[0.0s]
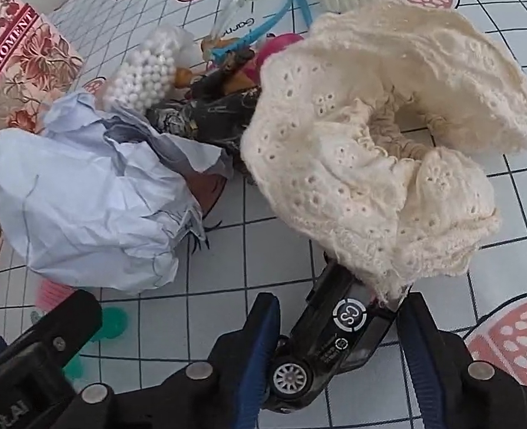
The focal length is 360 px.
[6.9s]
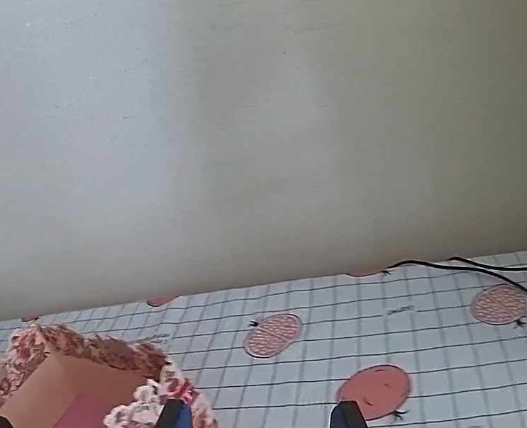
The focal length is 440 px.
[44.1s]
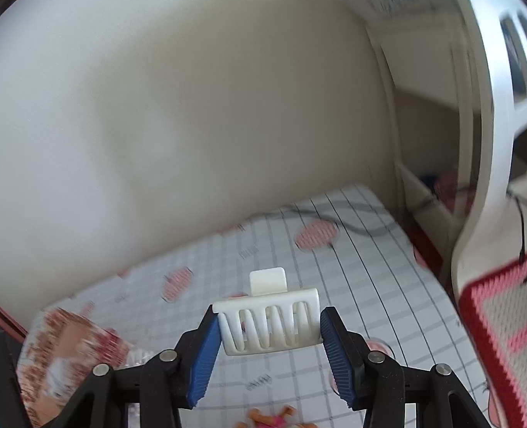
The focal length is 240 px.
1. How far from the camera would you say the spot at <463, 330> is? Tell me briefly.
Estimated at 16.3cm.
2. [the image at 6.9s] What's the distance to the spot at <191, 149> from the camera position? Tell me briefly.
About 56.4cm from the camera.
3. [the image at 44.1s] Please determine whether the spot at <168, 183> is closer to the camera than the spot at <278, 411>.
no
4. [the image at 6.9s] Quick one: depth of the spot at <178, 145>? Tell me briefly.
I'd estimate 56.5cm.
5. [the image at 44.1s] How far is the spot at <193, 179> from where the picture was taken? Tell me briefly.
45.4cm from the camera.
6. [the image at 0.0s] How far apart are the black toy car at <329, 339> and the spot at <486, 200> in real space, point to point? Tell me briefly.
About 6.2cm, straight-line.
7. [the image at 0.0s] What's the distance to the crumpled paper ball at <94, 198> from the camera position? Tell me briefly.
11.2cm, roughly.
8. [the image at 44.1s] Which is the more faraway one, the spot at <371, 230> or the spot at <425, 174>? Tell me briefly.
My answer is the spot at <425, 174>.
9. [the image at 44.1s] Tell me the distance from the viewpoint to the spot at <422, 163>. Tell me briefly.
It's about 41.2cm away.
